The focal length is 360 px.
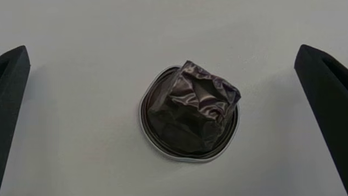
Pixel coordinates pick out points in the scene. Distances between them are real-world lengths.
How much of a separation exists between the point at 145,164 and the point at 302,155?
0.06 m

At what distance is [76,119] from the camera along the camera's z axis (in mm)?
127

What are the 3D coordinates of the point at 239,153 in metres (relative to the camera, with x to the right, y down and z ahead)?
(0.023, 0.020, 0.131)

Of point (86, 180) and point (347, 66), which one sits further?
point (347, 66)

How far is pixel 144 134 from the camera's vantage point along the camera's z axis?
0.13 meters

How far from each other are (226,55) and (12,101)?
81mm

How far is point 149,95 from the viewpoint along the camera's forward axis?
0.13 m

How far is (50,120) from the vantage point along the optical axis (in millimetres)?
126

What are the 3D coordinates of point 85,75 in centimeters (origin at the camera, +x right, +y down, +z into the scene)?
(-3.4, -0.8, 13.2)

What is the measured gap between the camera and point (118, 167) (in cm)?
12.5

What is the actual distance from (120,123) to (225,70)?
0.149 feet

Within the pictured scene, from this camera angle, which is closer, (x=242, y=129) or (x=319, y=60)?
(x=319, y=60)

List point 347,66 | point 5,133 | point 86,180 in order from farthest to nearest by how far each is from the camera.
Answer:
point 347,66
point 86,180
point 5,133

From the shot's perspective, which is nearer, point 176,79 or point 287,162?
point 176,79

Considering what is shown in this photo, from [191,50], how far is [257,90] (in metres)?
0.03

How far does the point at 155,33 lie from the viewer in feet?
0.46

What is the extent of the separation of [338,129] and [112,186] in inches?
2.86

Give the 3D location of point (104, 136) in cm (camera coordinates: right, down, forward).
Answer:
(-2.5, 1.4, 12.7)

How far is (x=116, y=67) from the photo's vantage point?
0.13m

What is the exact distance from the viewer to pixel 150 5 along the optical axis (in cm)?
14.3

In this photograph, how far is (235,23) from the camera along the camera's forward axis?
0.14 m

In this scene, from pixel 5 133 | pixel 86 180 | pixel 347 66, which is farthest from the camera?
pixel 347 66

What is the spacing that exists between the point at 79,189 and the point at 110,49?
0.175ft
